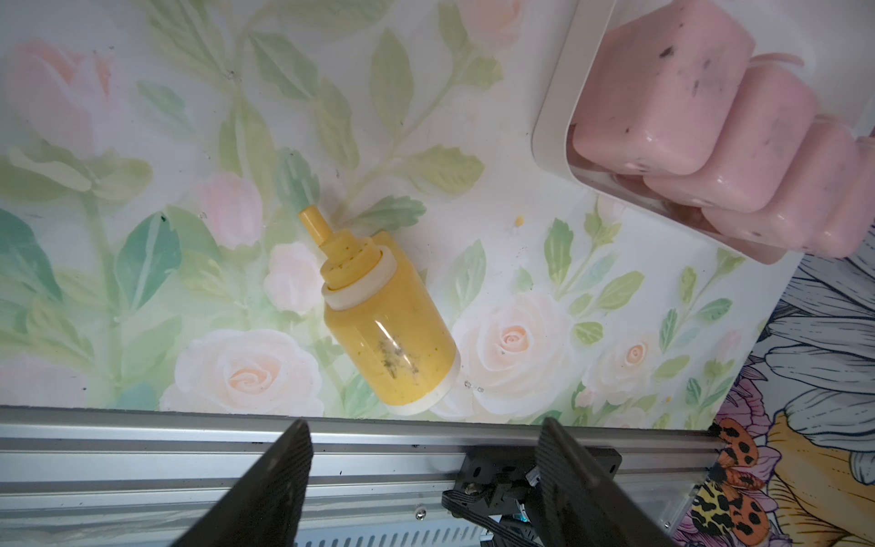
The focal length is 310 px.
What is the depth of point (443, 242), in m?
0.217
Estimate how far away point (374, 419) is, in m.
0.246
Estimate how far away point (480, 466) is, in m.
0.282
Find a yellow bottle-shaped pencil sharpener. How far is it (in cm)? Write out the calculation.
Position in the image: (384, 322)
Edge pixels: (329, 329), (420, 280)
Size in pixels = √((420 − 329)² + (329 − 280)²) = 103 px
Physical size ≈ 4.4 cm
Distance = focal length × physical size / size in pixels = 310 × 4.4 / 103 = 13.2 cm
